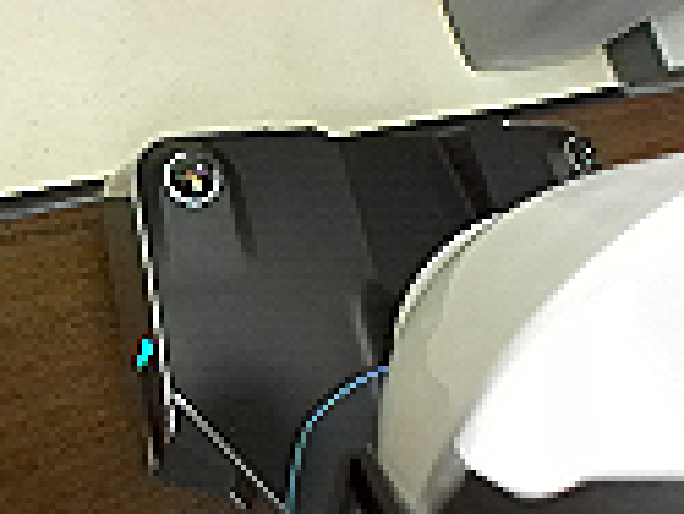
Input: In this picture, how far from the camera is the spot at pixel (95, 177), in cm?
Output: 73.3 centimeters
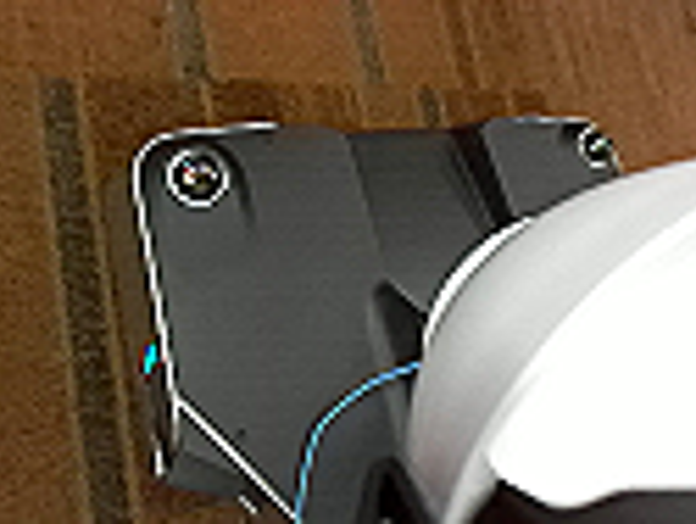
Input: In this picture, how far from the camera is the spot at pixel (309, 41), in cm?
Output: 87.6 centimeters
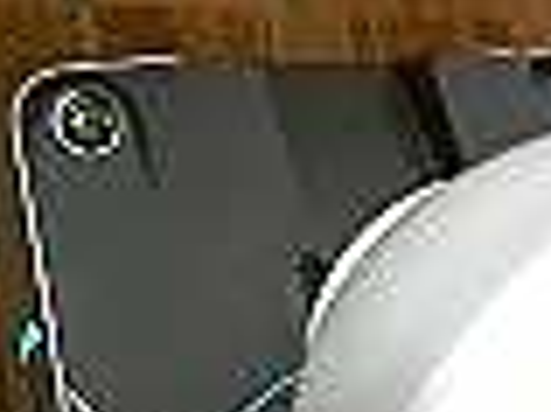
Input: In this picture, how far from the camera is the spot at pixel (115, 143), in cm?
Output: 48.9 centimeters
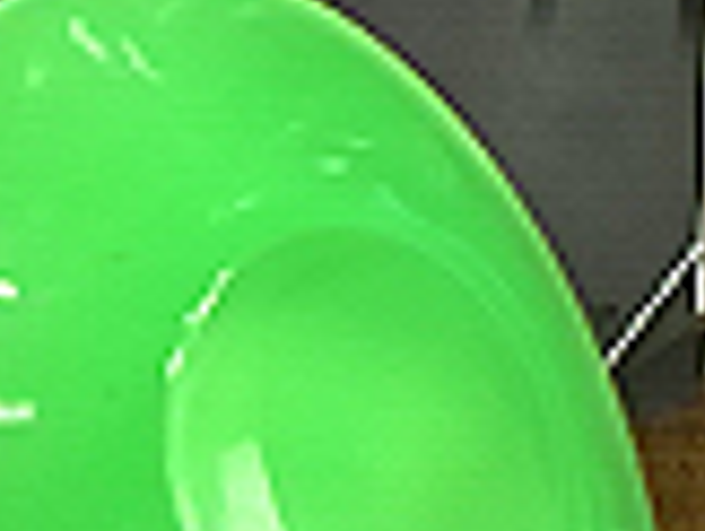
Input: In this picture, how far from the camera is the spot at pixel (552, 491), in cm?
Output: 13.9 centimeters
